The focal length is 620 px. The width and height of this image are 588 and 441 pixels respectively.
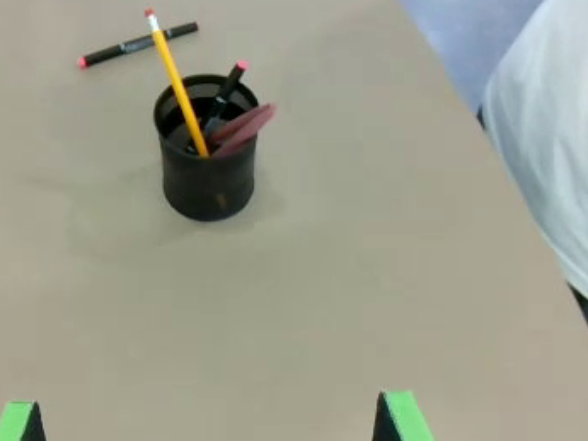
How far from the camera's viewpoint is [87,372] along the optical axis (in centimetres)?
45.7

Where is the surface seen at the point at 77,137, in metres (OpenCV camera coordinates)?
(-0.204, -0.081, 0.561)

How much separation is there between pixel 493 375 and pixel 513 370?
2.1 centimetres

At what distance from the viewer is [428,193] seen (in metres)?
0.572

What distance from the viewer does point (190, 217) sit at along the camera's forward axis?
52.8 centimetres

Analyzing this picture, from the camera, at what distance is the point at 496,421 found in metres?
0.476

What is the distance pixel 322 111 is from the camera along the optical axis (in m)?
0.605

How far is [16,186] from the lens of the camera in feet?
1.732

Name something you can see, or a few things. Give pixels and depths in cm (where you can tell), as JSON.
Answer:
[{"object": "black mesh pen holder", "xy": [210, 154]}, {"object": "yellow pencil", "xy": [178, 84], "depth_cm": 44.7}]

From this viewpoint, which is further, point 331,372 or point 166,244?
point 166,244

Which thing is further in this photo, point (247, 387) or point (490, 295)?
point (490, 295)

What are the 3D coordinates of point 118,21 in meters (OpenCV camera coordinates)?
(-0.188, -0.221, 0.639)

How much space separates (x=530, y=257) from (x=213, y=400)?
0.315 meters

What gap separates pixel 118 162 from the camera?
1.811 ft

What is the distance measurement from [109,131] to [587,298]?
22.77 inches

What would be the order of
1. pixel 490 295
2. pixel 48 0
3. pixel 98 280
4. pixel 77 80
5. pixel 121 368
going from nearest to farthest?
pixel 121 368 < pixel 98 280 < pixel 490 295 < pixel 77 80 < pixel 48 0

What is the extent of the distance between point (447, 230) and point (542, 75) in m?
0.230

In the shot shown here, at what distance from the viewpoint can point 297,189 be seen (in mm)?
558
